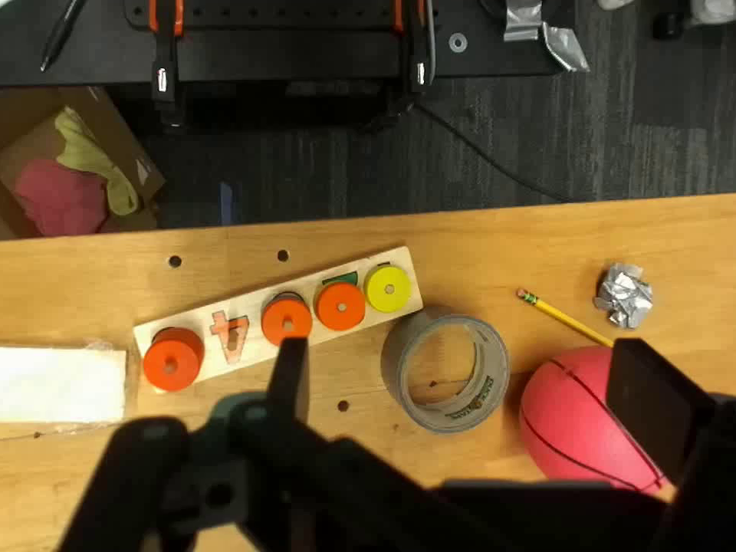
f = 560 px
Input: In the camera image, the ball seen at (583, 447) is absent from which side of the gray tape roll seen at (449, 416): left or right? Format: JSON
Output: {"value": "left"}
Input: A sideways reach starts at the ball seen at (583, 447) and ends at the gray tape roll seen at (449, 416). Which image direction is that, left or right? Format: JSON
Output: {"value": "left"}
